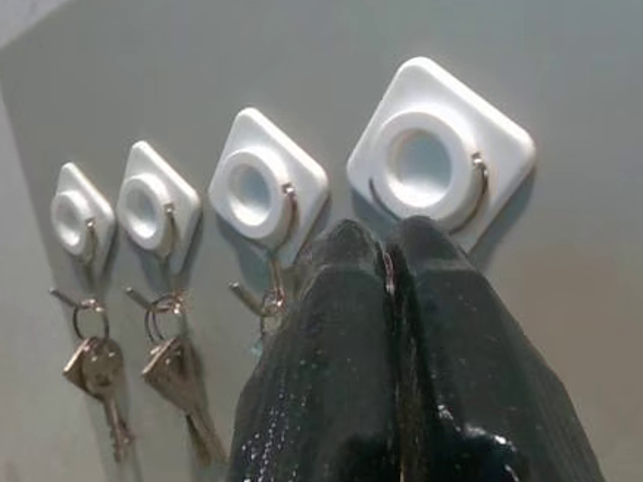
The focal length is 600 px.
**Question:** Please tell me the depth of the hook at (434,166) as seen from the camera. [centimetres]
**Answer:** 14.3

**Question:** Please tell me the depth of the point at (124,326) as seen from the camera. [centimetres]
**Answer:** 27.7

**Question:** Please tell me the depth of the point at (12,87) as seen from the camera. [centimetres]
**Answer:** 28.9

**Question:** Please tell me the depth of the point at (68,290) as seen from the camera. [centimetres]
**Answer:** 30.5

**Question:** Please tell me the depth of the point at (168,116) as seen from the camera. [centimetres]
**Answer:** 21.3

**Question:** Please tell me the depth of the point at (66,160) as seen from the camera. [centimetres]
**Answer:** 26.8

